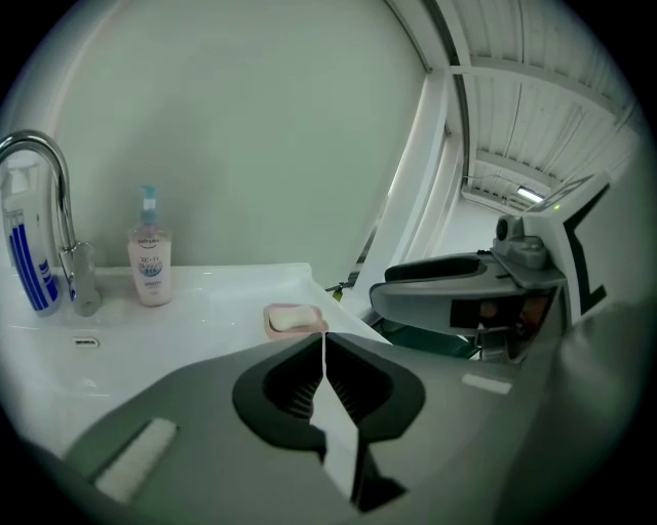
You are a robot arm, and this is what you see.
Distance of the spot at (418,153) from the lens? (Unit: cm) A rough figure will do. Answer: 89 cm from the camera.
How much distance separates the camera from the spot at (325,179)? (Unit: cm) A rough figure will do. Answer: Somewhere near 62 cm.
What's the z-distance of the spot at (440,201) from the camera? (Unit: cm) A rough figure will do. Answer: I'd estimate 163 cm.
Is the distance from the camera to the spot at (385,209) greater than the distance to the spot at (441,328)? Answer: Yes.
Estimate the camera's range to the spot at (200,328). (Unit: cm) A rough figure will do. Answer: About 20 cm from the camera.
